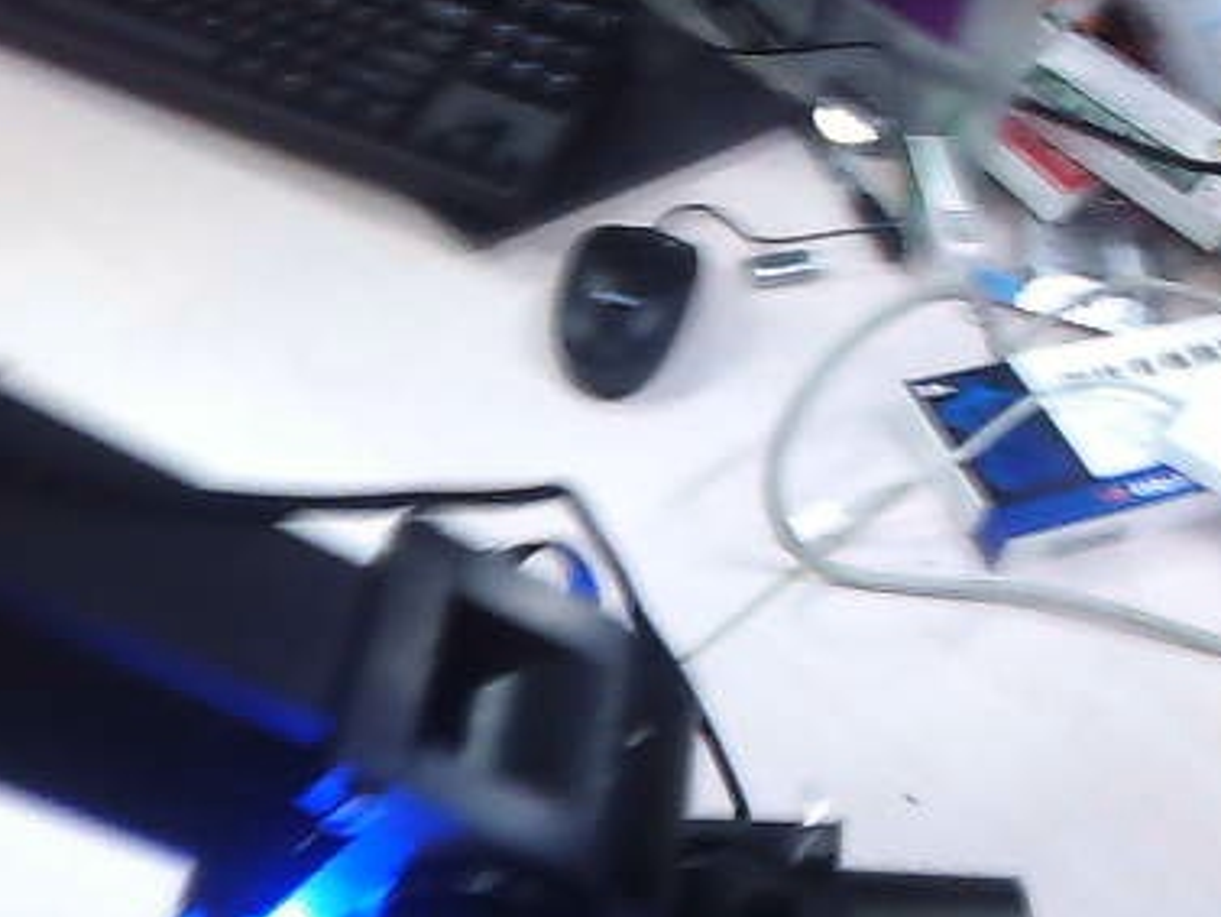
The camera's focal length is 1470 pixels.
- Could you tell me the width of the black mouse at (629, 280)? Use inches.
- Looks like 2.3 in.
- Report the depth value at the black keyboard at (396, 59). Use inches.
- Its depth is about 28.4 in.
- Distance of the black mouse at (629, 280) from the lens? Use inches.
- It's about 25.8 in away.
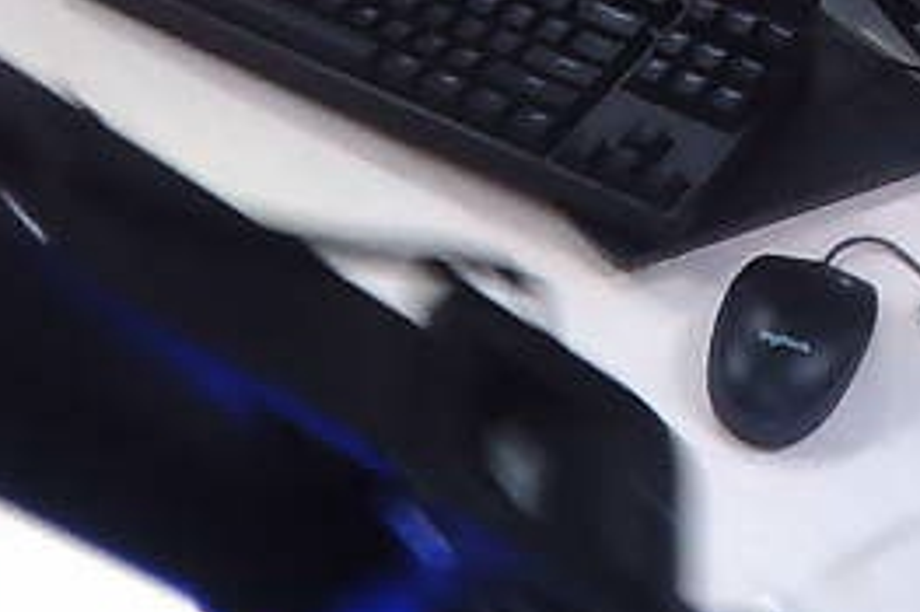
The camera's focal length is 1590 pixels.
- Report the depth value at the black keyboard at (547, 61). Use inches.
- Its depth is about 28.7 in.
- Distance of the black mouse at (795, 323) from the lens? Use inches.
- It's about 25.1 in away.
